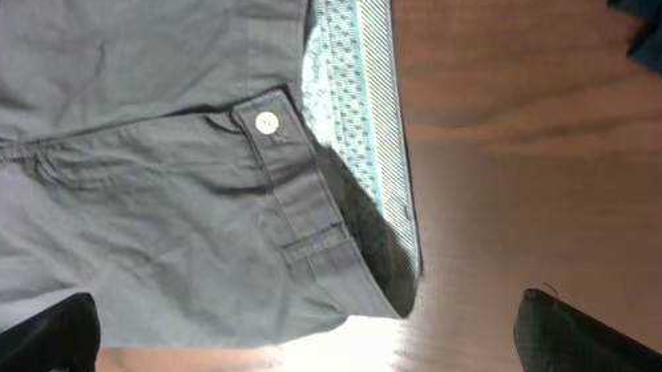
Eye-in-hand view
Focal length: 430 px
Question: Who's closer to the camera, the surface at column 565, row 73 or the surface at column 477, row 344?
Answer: surface at column 565, row 73

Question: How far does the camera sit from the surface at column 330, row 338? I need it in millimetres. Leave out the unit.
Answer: 342

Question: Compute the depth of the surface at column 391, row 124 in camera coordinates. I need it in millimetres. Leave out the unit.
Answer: 281

